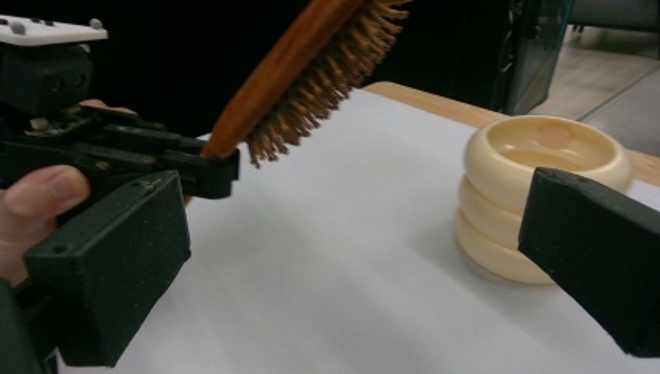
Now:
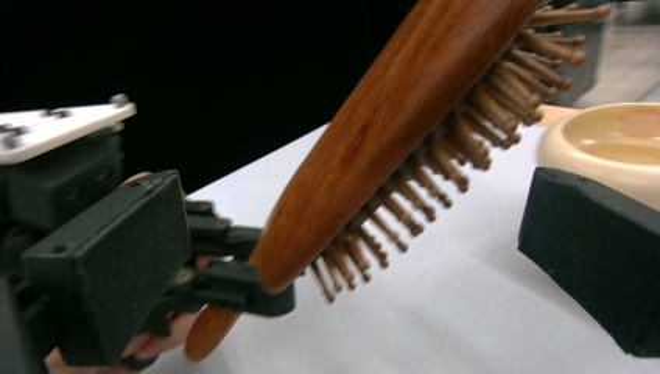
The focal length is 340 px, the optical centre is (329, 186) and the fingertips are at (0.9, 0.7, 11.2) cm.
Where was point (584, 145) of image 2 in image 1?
[505, 150]
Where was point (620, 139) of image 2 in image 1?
[537, 147]
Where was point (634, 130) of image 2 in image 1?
[549, 141]
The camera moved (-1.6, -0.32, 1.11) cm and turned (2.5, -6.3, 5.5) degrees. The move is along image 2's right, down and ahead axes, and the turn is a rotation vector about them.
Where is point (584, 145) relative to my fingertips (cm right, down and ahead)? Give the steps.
In image 1: (505, 150)
Lens distortion: small
With the camera's turn undone = (505, 150) rotated by (-2.5, 6.3, -5.5) degrees = (550, 143)
Shift in x = 550 - 584 = -34 px
Pixels from centre = 550 - 329 = 221 px
Depth = (focal length × move right - pixels from centre × move ahead) / shift = (340 × (-1.6) - 221 × 1.11) / (-34) = (-544 - 245.31) / (-34) = -789.31 / (-34) = 23.2 cm
Right of the camera ≈ 17.6 cm
Down from the camera ≈ -2.8 cm
Offset = (right, down, depth) - fingertips = (17.6, -2.8, 23.2) - (0.9, 0.7, 11.2) = (16.7, -3.5, 12.0) cm
Between the fingers? no
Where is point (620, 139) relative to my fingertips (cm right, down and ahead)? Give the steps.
In image 1: (537, 147)
Lens distortion: small
With the camera's turn undone = (537, 147) rotated by (-2.5, 6.3, -5.5) degrees = (586, 136)
Shift in x = 586 - 620 = -34 px
Pixels from centre = 586 - 329 = 257 px
Depth = (focal length × move right - pixels from centre × move ahead) / shift = (340 × (-1.6) - 257 × 1.11) / (-34) = (-544 - 285.27) / (-34) = -829.27 / (-34) = 24.4 cm
Right of the camera ≈ 21.1 cm
Down from the camera ≈ -3.4 cm
Offset = (right, down, depth) - fingertips = (21.1, -3.4, 24.4) - (0.9, 0.7, 11.2) = (20.2, -4.1, 13.2) cm
Between the fingers? no
